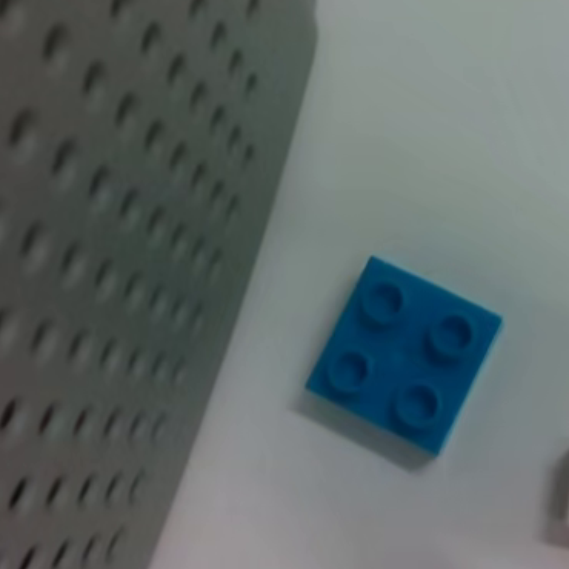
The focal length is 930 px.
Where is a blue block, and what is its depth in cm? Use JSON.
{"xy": [400, 362], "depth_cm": 19.3}
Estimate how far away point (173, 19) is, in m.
0.131
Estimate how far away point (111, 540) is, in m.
0.160
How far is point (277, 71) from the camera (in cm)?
18.4
